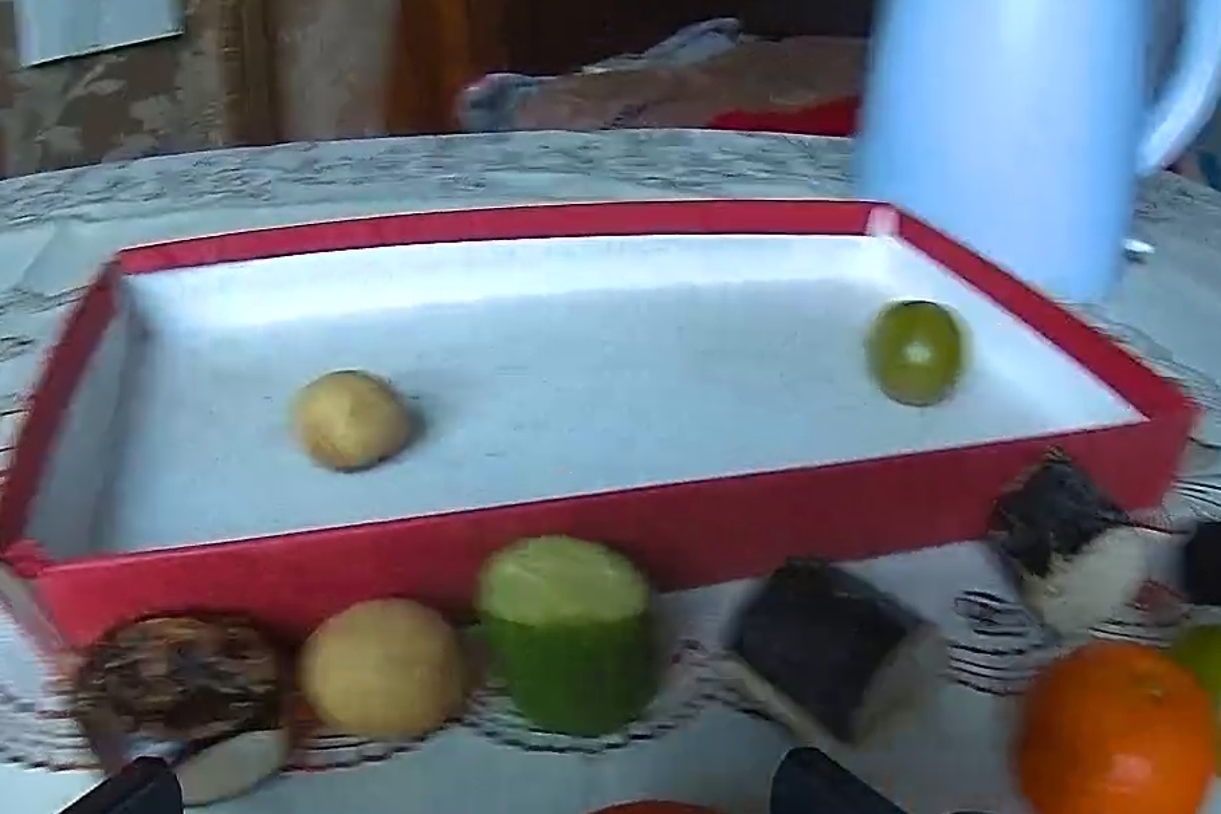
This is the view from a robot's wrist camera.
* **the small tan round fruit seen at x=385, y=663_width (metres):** 0.032
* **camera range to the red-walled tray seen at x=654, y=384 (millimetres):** 319
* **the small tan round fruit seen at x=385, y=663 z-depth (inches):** 7.3
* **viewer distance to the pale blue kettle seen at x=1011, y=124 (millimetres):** 383
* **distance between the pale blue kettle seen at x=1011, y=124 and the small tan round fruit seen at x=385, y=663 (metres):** 0.387
